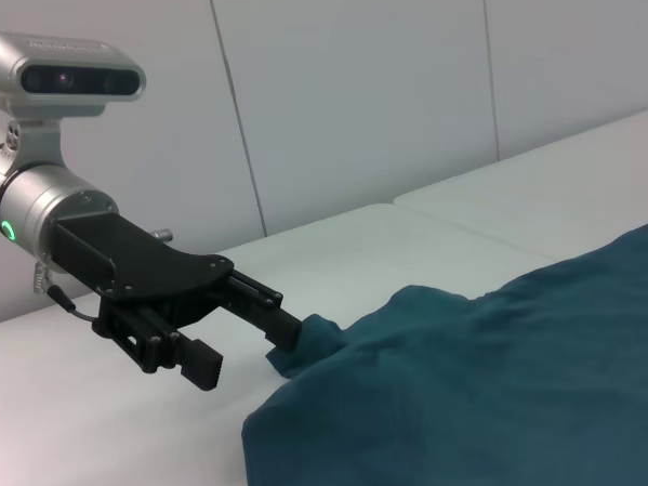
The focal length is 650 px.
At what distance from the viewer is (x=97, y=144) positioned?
0.80 m

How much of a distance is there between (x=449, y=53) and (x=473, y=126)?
118 mm

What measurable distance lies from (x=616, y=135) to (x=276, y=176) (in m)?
0.52

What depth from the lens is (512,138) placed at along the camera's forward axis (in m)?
1.04

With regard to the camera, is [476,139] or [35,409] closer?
[35,409]

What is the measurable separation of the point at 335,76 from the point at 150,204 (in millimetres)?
301

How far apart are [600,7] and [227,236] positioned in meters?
0.68

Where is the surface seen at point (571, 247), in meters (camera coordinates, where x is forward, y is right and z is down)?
(0.645, 0.242, 0.004)

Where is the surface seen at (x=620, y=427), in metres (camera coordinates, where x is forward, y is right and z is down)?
(0.383, 0.171, 0.106)

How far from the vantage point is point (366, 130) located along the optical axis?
3.069 feet

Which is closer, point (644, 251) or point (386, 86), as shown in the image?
point (644, 251)

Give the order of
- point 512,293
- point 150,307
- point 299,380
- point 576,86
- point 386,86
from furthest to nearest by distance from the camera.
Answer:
point 576,86 > point 386,86 > point 512,293 > point 299,380 > point 150,307

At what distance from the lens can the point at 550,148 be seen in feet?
3.29

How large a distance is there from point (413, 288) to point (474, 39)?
1.672ft

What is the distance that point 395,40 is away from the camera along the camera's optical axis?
91.3cm

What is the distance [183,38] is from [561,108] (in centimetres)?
60.7

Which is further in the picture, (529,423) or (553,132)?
(553,132)

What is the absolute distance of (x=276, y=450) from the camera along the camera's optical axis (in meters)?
0.41

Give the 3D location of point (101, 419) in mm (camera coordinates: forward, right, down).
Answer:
(511, -172, 136)

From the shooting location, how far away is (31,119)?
0.41 metres

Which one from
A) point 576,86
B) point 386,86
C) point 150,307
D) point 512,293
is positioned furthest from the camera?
point 576,86

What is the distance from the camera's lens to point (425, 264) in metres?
0.68

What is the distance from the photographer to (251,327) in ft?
2.02
